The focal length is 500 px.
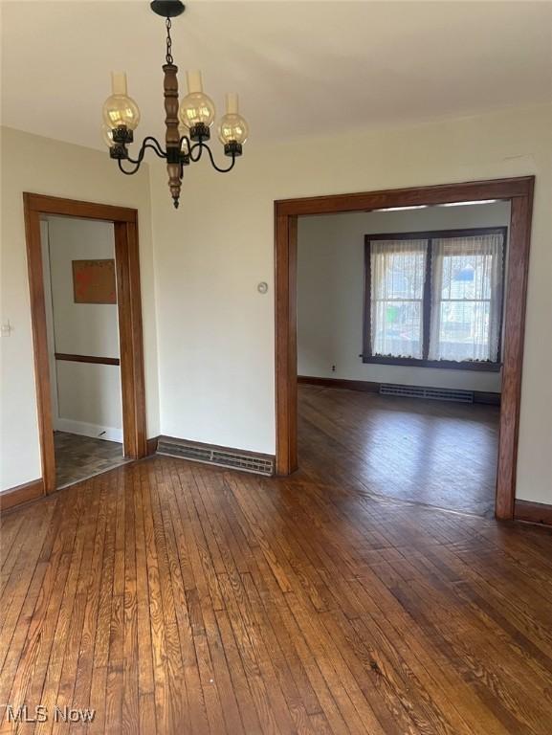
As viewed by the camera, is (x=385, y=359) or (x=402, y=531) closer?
(x=402, y=531)

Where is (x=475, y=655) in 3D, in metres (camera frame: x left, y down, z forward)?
(-0.86, 1.23, 2.16)

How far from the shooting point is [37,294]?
3633 mm

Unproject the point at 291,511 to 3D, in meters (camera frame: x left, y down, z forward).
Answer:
(-0.11, 1.02, 3.56)

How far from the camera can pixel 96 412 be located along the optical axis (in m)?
5.17

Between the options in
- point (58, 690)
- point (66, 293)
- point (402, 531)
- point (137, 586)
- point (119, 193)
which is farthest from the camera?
point (66, 293)

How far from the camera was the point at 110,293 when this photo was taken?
4840mm

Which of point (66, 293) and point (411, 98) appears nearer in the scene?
point (411, 98)

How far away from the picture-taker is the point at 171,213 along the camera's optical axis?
4.48 meters

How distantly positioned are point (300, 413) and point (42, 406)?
3.25m

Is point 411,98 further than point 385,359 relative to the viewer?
No

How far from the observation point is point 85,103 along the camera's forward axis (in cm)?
300

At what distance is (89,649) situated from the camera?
2.20m

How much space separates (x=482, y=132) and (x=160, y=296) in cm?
293

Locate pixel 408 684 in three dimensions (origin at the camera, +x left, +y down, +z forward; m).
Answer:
(-0.53, 1.26, 2.00)

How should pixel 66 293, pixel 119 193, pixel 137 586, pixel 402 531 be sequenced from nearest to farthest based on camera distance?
pixel 137 586 → pixel 402 531 → pixel 119 193 → pixel 66 293

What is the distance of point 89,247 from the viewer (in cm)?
491

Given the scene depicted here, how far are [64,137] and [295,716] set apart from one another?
3.81 metres

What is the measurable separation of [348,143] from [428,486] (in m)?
2.67

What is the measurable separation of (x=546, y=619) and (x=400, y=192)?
269 centimetres

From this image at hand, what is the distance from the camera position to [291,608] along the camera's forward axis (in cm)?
248

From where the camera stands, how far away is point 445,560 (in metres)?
2.89

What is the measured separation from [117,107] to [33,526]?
2.68 meters
